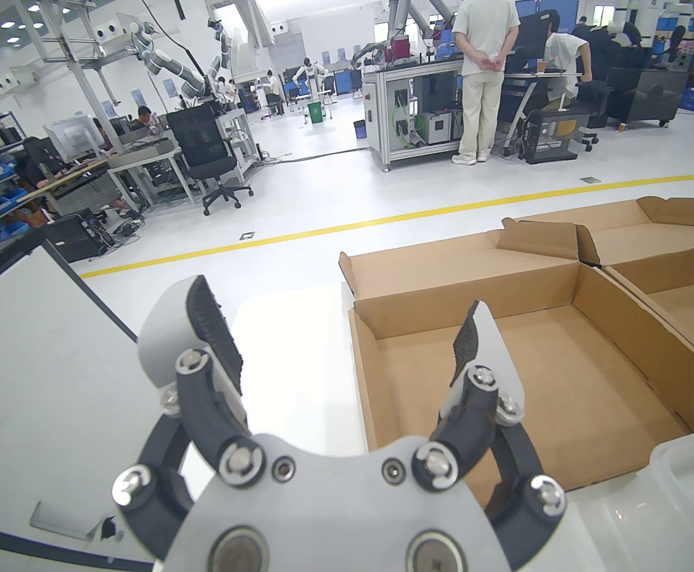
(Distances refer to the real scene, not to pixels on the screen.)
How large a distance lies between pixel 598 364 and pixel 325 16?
701.5cm

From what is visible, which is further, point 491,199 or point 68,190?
point 68,190

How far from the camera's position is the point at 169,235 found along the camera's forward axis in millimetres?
2712

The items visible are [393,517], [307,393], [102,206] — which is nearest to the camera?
[393,517]

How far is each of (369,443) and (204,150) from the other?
136.84 inches

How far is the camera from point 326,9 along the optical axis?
4636 mm

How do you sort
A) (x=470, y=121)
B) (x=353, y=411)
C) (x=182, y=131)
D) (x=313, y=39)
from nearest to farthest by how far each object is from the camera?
(x=353, y=411), (x=470, y=121), (x=182, y=131), (x=313, y=39)

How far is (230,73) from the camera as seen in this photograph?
3.848 metres

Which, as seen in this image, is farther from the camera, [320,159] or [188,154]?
[320,159]

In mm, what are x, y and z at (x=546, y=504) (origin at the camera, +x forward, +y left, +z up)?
(57, -50, -52)

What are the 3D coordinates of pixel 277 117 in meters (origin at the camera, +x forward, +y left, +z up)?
(5.961, 1.397, 4.072)

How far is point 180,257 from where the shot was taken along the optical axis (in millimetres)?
2287

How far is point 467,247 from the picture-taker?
536mm

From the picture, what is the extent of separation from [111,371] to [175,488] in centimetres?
59.7

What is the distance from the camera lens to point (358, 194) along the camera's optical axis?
2.565m

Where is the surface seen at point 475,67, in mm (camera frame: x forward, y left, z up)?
(2133, -1209, 1952)

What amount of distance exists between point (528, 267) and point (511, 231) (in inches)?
6.81

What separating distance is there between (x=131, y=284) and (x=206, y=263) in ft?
2.198

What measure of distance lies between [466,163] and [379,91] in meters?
1.158

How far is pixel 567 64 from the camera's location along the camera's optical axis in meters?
2.218

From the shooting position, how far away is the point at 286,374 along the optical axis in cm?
36.0

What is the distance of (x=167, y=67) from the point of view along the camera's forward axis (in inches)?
100.05
